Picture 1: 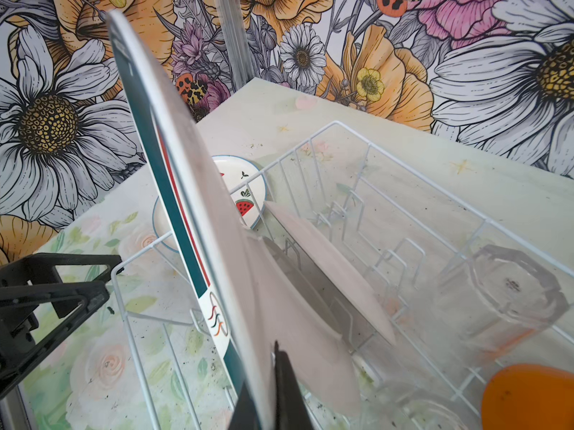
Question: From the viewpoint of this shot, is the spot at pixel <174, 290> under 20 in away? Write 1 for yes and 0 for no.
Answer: 1

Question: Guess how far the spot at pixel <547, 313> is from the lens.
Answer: about 8 in

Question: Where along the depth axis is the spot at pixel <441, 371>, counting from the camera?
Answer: about 11 in

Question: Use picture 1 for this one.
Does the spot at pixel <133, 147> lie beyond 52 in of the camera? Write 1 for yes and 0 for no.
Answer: 0

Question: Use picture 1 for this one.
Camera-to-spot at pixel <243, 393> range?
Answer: about 3 in

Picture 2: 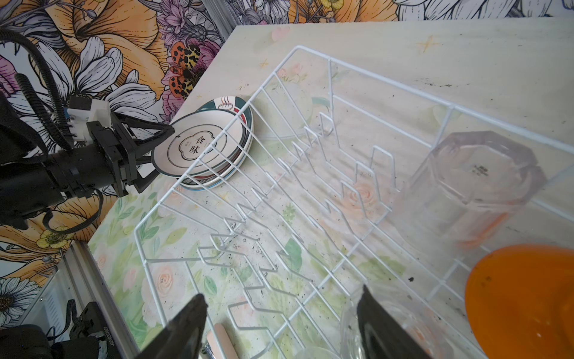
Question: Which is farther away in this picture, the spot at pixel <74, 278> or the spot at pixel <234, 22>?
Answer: the spot at pixel <234, 22>

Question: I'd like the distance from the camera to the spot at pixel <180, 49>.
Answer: about 22 in

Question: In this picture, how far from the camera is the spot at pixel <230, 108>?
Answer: about 17 in

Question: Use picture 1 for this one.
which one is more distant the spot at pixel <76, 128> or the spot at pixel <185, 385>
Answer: the spot at pixel <76, 128>

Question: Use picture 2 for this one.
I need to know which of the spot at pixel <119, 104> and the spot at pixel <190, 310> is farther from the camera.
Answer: the spot at pixel <119, 104>

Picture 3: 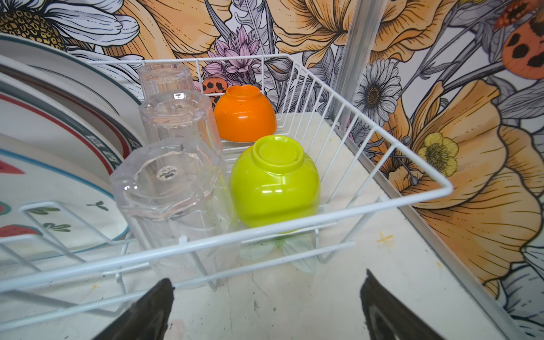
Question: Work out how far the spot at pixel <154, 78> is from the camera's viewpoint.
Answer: about 10 in

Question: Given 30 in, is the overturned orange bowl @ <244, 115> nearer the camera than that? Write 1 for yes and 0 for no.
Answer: 1

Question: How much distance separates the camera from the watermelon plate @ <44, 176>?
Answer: about 5 in

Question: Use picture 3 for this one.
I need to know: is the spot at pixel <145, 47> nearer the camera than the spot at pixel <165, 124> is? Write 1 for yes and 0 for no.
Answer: 0

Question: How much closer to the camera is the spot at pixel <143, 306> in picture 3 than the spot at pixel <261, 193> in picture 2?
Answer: 11 in

